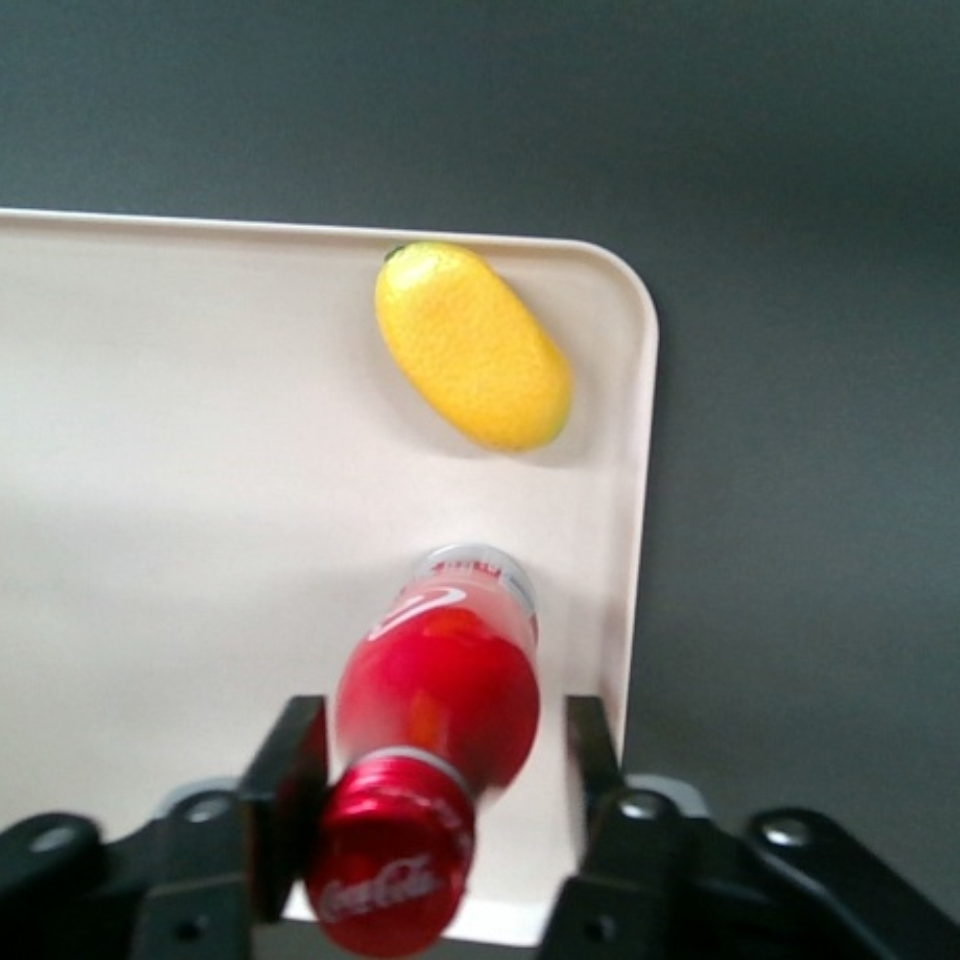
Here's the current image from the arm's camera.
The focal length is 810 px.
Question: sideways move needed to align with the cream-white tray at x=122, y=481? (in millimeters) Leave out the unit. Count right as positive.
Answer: -137

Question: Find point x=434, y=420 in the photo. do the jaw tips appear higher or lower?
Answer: lower

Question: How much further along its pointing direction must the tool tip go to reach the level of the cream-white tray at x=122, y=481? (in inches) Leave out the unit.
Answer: 6.7

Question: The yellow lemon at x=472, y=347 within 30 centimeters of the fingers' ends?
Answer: yes

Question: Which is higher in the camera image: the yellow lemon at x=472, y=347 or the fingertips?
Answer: the yellow lemon at x=472, y=347

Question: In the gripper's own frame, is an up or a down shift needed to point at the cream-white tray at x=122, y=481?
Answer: up

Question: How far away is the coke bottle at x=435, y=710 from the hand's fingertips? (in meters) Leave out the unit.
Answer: 0.005

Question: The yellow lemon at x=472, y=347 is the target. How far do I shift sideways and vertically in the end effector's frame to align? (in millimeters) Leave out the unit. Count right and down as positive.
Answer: (5, -76)

